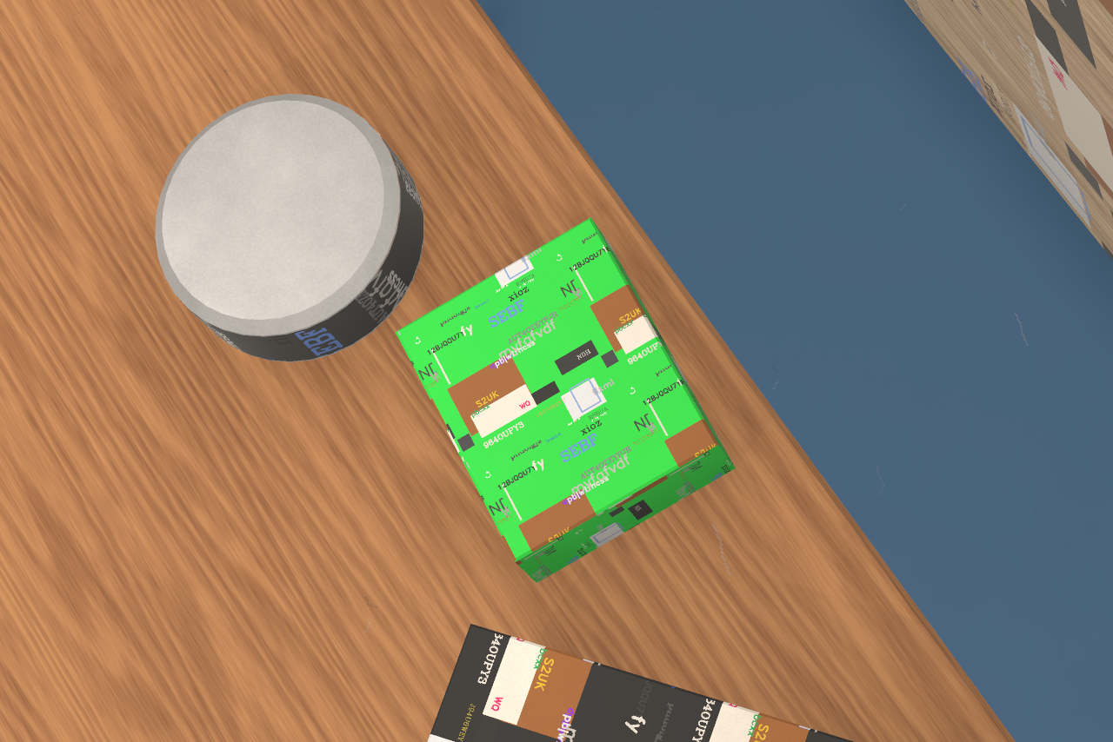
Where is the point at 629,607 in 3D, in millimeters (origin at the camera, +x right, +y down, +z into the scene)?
(23, 75, 1046)

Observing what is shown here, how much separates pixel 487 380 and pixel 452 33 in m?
0.14

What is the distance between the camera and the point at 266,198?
108.7cm

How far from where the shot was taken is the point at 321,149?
108.7 cm

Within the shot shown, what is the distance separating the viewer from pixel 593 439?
103.8 cm

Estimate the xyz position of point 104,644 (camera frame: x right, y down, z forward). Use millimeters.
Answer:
(-148, 90, 1090)

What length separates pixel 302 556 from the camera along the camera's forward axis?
1081 mm

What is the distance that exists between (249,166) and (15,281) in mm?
105

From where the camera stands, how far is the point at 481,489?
1043mm

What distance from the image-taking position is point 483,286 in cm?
106.5

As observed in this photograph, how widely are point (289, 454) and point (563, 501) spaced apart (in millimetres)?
109

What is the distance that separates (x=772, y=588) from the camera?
1.04 metres

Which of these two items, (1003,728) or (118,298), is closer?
(1003,728)

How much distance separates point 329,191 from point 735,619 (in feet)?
0.64

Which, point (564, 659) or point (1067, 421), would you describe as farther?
point (1067, 421)

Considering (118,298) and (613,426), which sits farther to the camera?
(118,298)

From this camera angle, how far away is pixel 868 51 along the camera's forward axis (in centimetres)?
185.4

